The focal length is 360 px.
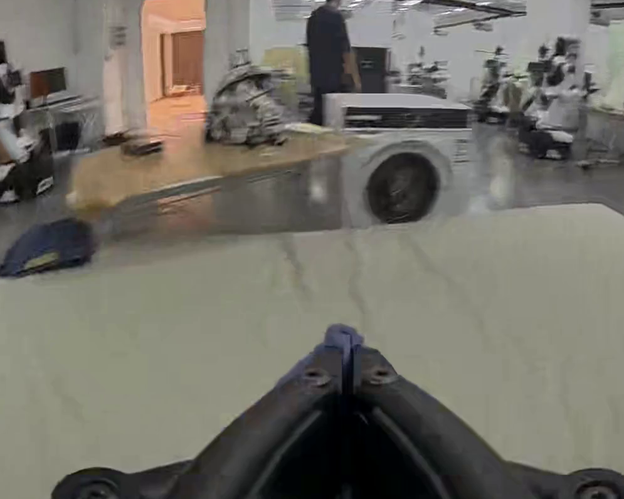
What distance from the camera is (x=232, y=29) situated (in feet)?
17.080

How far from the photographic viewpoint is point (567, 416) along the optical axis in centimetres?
41.2

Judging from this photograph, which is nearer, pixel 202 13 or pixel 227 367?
pixel 227 367

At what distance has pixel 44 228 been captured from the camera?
2.873 feet

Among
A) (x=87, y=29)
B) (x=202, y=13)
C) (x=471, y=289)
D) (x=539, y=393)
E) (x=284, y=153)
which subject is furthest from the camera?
(x=202, y=13)

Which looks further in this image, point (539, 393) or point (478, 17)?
point (478, 17)

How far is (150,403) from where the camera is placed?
0.476 metres

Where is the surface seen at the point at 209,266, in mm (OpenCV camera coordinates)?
(-241, 43, 827)

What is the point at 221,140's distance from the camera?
120.9cm

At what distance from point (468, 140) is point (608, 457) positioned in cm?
136.9

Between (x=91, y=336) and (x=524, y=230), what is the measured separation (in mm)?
1101

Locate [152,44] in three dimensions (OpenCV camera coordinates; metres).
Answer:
(-2.940, -3.514, 5.263)

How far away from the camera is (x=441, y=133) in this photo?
1.386 m

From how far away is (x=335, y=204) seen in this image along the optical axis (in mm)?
1542

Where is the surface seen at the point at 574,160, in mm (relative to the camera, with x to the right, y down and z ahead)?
(3364, -1036, 3659)

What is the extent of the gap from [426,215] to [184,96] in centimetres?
566.0

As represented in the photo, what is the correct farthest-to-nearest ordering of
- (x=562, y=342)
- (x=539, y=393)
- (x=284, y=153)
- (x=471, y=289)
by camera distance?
(x=284, y=153), (x=471, y=289), (x=562, y=342), (x=539, y=393)

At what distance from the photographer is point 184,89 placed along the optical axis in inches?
225.33

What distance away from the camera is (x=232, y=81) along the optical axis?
3.669ft

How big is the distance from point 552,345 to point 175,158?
1.130 meters

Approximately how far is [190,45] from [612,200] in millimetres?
6542

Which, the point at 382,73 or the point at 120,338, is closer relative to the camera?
the point at 120,338

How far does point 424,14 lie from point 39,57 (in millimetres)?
7363
